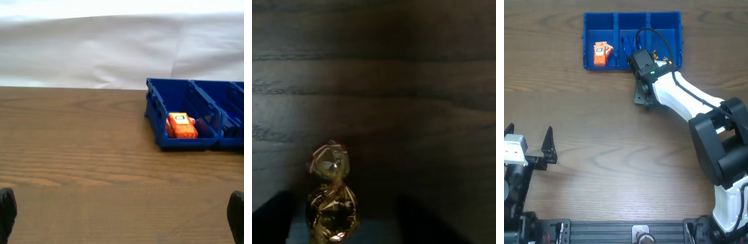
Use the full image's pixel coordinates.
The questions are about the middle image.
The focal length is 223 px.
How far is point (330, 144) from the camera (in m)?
0.093
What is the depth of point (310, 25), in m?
0.088
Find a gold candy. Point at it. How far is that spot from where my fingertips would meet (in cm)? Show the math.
Where the fingertips would meet: at (347, 192), depth ≈ 9.9 cm
Gold candy: at (332, 203), depth ≈ 8.6 cm
Ahead = object depth - fingertip depth = 8.6 - 9.9 = -1.3 cm
Right of the fingertips ≈ -0.6 cm
Down from the fingertips ≈ 0.0 cm
Total distance = √(ahead² + right² + down²) = √((-1.3)² + (-0.6)² + 0.0²) = 1.4 cm
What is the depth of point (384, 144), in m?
0.097
